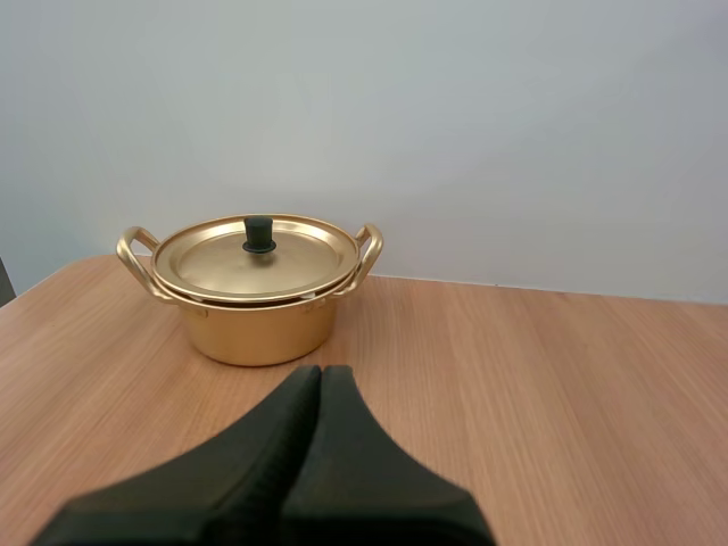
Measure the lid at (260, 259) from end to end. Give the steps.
Real size ≈ 16.1 cm
Opposite edges: (152, 259), (357, 259)
Size in pixels = 357 - 152 = 205 px
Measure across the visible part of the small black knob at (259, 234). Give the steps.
Real size ≈ 2.9 cm
Opposite edges: (259, 216), (259, 253)
Size in pixels = 253 - 216 = 37 px
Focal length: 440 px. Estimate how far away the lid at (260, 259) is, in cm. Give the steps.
Depth = focal length · real size / size in pixels = 440 · 16.1 / 205 = 34.6 cm
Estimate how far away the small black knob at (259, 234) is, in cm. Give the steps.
Depth = focal length · real size / size in pixels = 440 · 2.9 / 37 = 34.5 cm
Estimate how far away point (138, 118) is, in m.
0.441
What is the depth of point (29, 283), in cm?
54.2
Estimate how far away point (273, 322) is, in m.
0.318
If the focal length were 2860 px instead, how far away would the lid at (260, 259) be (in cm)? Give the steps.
Depth = focal length · real size / size in pixels = 2860 · 16.1 / 205 = 224.6 cm
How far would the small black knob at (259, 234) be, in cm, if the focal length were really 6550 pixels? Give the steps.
Depth = focal length · real size / size in pixels = 6550 · 2.9 / 37 = 513.4 cm
